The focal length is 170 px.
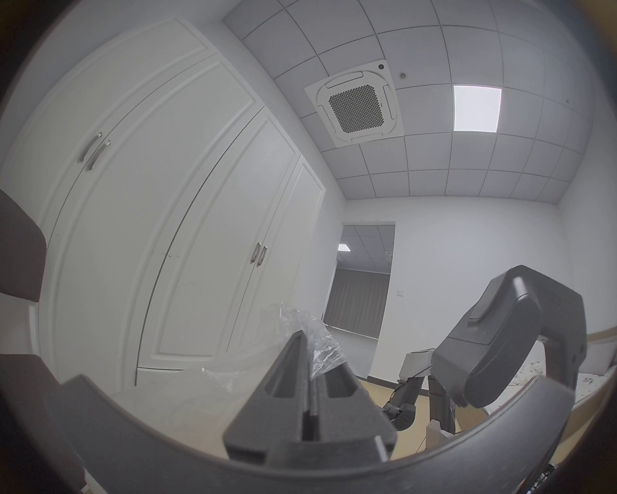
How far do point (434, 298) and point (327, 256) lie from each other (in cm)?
169.5

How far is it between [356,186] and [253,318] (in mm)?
2679

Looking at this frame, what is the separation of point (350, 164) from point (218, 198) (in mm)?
2239

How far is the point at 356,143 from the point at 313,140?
0.609 metres

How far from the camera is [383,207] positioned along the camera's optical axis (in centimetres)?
272.6

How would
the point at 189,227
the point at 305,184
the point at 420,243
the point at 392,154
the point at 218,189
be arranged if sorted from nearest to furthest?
the point at 189,227 → the point at 218,189 → the point at 305,184 → the point at 392,154 → the point at 420,243

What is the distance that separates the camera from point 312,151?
212.0 cm

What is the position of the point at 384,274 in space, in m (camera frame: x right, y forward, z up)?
(2.806, 5.749, -0.964)

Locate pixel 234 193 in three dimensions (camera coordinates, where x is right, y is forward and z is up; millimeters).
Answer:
(-326, 687, 241)

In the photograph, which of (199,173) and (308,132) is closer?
(199,173)

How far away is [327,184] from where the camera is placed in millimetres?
2524

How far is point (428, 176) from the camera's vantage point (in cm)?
196.7

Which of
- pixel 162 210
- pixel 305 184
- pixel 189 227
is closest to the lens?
pixel 162 210

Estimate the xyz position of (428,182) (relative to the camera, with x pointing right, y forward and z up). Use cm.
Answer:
(180.2, 206.2, 98.5)

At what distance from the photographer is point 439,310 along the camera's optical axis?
172.0cm

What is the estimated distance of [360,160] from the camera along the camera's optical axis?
7.164 ft

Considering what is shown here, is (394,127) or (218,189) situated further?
(394,127)

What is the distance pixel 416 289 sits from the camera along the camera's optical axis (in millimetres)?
1986

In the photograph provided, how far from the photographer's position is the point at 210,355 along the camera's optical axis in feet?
1.980

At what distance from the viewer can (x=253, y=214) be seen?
2.574 ft

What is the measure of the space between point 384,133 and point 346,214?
1.667m

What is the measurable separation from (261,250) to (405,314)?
6.897ft

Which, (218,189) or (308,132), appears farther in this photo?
(308,132)
